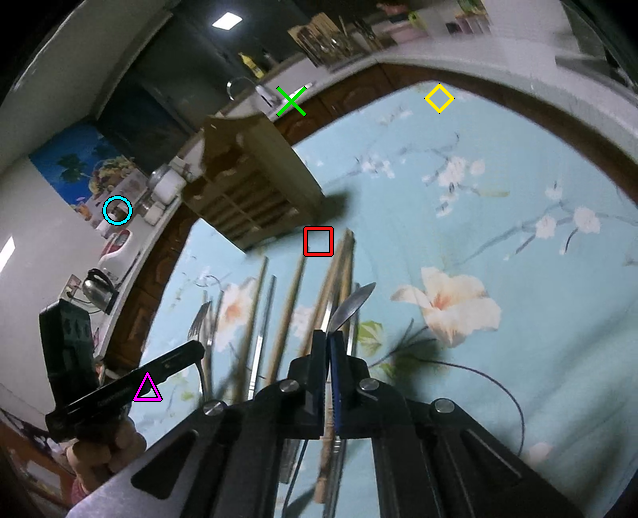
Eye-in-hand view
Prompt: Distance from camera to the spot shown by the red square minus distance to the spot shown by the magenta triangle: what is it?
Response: approx. 0.137 metres

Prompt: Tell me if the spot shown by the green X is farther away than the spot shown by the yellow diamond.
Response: yes

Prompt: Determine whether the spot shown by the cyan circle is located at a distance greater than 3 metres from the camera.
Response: no

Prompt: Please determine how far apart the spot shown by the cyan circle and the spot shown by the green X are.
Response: approx. 1.551 metres

